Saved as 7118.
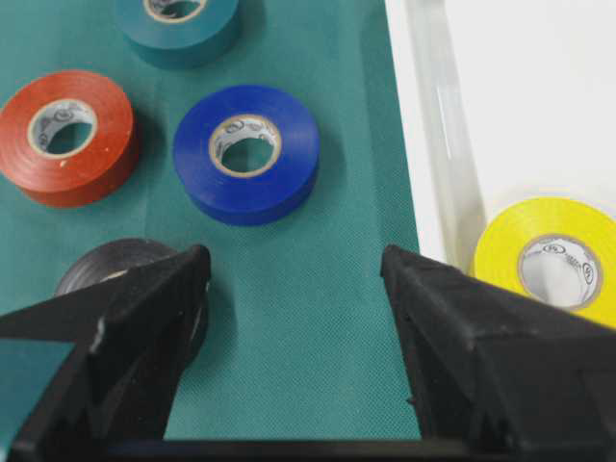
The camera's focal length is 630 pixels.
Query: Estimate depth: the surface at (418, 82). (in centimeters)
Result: About 29.9 centimetres.
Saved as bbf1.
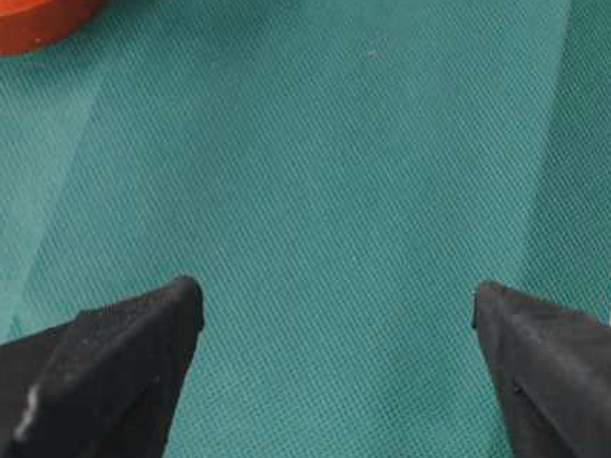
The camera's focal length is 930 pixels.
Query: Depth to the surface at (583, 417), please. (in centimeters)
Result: About 10.2 centimetres.
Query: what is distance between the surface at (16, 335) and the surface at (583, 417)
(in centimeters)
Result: About 16.2 centimetres.
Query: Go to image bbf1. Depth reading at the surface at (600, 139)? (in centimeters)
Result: About 25.6 centimetres.
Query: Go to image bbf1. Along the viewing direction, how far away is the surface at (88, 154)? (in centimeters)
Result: About 24.5 centimetres.
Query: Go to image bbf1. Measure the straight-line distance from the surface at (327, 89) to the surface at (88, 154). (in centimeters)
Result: About 6.6 centimetres.
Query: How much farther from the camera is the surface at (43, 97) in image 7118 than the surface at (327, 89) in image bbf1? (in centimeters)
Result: 7.9 centimetres.
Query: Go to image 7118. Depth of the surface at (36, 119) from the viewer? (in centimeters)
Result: About 33.0 centimetres.
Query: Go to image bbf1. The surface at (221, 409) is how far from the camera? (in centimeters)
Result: About 22.6 centimetres.
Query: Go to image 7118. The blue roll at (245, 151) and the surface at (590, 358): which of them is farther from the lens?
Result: The blue roll at (245, 151).
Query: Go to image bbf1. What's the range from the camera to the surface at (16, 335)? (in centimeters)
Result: About 22.8 centimetres.
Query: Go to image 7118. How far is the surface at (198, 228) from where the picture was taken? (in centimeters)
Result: About 32.1 centimetres.
